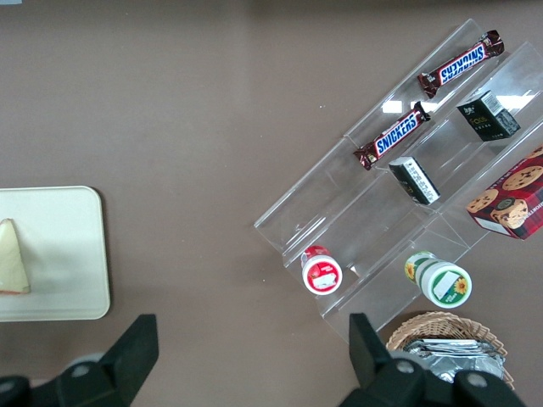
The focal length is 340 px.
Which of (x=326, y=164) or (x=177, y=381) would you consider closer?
(x=326, y=164)

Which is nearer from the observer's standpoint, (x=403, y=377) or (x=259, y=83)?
(x=403, y=377)

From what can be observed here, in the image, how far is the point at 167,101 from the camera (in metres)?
0.60

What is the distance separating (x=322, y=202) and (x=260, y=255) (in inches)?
6.03

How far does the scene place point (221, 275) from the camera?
2.079 feet

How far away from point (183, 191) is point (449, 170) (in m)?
0.48

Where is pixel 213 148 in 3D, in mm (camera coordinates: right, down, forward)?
(-115, -95, 611)

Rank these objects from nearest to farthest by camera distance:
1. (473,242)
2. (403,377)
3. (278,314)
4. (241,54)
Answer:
1. (403,377)
2. (473,242)
3. (241,54)
4. (278,314)

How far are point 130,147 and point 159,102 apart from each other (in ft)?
0.33

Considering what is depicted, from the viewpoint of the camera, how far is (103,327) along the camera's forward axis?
25.72 inches

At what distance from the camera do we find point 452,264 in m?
0.39

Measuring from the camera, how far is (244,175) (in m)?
0.61

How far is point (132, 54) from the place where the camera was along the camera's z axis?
1.956 ft

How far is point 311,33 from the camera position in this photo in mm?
588

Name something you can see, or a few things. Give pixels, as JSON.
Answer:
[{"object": "sandwich", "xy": [13, 259]}]

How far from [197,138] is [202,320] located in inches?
13.50

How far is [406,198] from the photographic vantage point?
0.61 meters

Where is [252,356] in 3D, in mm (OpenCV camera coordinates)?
(-47, 301, 653)
